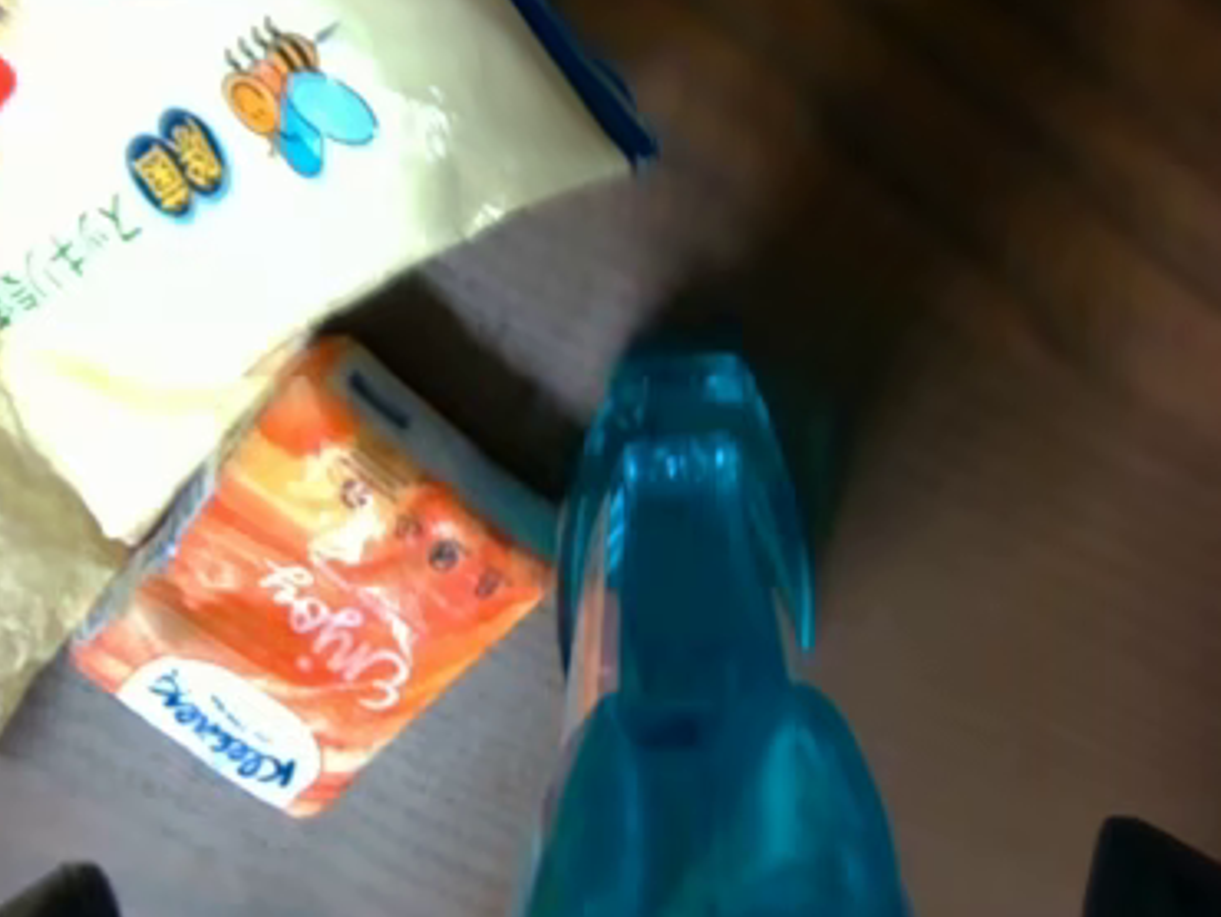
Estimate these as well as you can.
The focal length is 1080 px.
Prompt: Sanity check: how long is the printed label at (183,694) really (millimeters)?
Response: 35 millimeters

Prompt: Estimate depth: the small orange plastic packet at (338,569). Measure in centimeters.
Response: 17.4 centimeters

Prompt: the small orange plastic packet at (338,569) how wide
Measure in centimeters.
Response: 7.5 centimeters

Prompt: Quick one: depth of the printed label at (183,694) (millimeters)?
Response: 185 millimeters

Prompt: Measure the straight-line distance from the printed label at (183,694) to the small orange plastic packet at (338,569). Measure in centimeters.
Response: 3.9 centimeters

